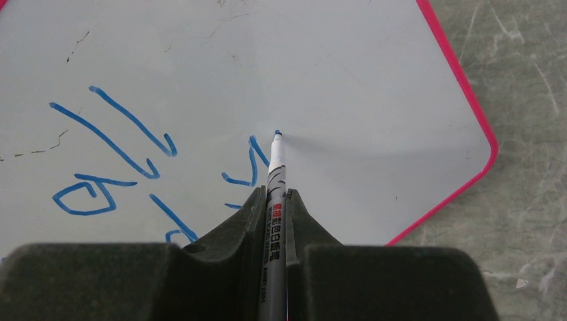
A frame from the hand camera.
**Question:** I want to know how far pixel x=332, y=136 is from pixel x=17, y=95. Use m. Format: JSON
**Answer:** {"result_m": 0.176}

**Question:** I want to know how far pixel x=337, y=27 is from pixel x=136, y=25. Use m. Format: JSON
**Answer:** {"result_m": 0.105}

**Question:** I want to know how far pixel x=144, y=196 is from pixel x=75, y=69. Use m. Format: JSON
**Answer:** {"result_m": 0.083}

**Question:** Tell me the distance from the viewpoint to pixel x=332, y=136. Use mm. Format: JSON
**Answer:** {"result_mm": 198}

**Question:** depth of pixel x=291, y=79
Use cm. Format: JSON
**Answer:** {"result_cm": 17.1}

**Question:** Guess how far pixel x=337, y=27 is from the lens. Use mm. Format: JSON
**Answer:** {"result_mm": 163}

